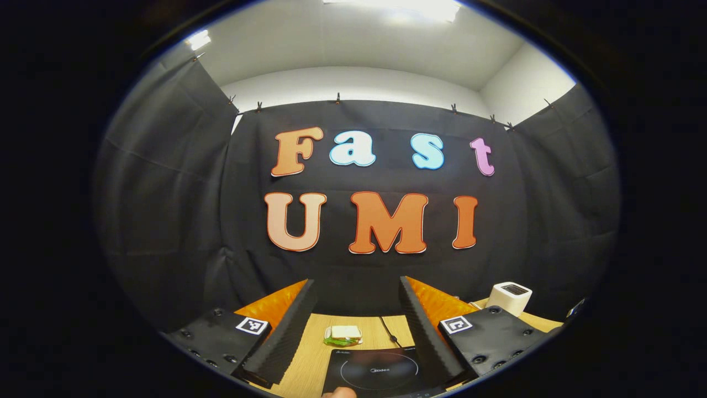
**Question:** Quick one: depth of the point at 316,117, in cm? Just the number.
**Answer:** 90.4

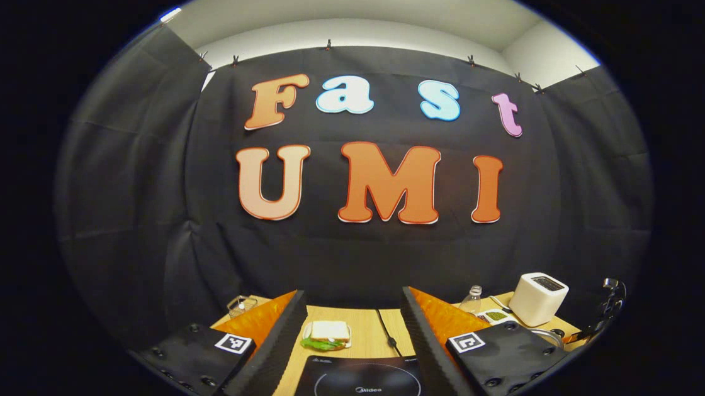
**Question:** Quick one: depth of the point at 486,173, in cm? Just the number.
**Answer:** 64.4

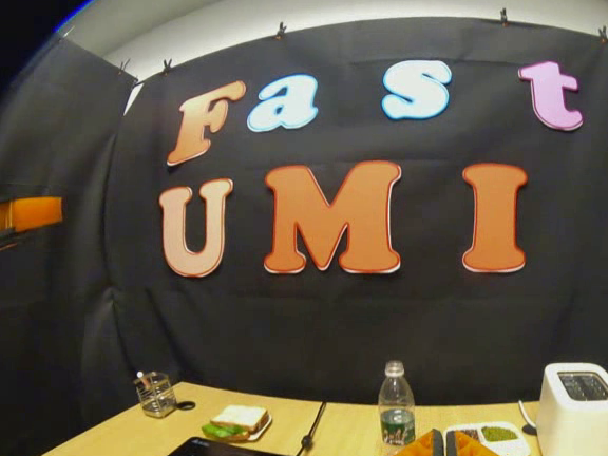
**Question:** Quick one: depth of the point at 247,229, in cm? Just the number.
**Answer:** 90.2

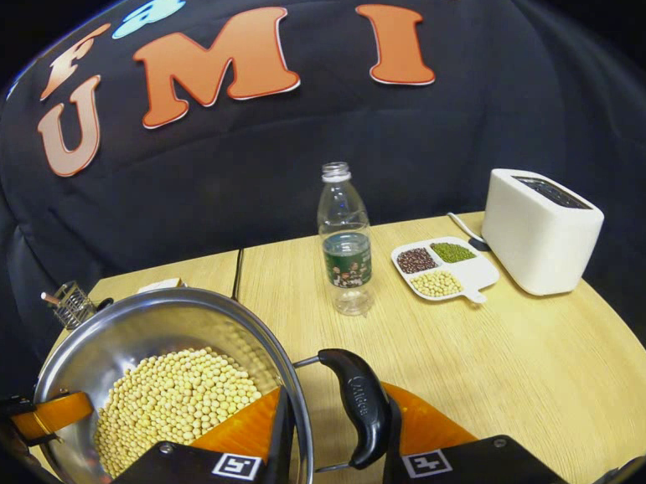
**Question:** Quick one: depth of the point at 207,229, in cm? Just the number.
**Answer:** 62.0

